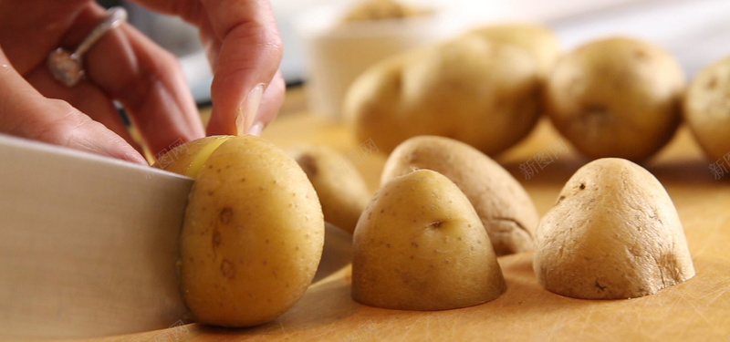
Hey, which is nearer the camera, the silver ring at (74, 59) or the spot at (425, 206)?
the spot at (425, 206)
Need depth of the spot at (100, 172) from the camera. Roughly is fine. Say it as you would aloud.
twenty centimetres
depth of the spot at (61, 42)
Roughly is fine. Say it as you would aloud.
twenty-eight centimetres
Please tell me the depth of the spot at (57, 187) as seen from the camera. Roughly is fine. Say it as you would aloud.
twenty centimetres
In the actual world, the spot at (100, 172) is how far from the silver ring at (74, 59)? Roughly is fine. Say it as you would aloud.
nine centimetres
